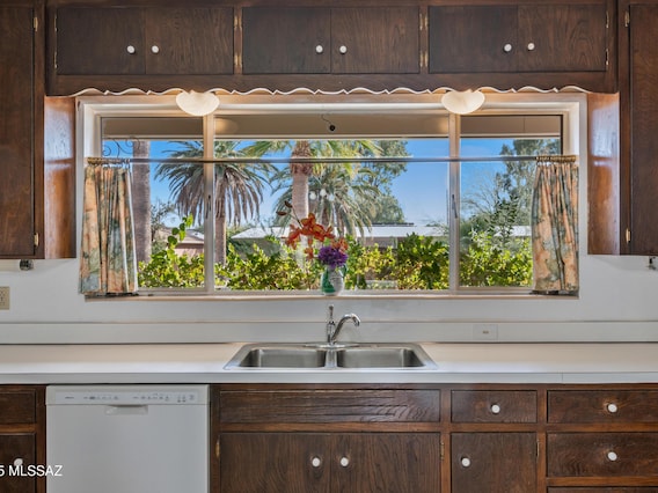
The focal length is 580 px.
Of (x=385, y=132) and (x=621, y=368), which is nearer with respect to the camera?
(x=621, y=368)

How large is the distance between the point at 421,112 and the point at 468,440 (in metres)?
1.57

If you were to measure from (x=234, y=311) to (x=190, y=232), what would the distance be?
479mm

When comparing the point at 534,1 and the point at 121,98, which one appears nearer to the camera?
the point at 534,1

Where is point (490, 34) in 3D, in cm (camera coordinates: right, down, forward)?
(66, -87, 235)

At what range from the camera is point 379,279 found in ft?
9.30

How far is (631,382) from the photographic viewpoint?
2040mm

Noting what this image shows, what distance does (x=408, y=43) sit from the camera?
2.35m

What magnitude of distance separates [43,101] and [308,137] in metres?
1.18

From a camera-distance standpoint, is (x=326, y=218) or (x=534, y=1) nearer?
(x=534, y=1)

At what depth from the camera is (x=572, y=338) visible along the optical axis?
266 centimetres

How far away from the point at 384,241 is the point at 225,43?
1174mm

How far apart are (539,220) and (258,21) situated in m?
1.55

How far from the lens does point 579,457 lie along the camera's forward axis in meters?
2.04

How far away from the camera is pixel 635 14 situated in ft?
7.62

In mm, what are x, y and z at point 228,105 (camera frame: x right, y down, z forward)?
(-486, -683, 2799)

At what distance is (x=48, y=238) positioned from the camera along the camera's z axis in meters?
2.43

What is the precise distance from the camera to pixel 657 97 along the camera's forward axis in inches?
90.8

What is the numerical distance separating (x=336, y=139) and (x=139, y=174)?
3.25 feet

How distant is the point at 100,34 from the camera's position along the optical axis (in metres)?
2.36

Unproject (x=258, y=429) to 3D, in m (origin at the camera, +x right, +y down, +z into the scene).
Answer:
(-0.25, 0.66, 2.07)
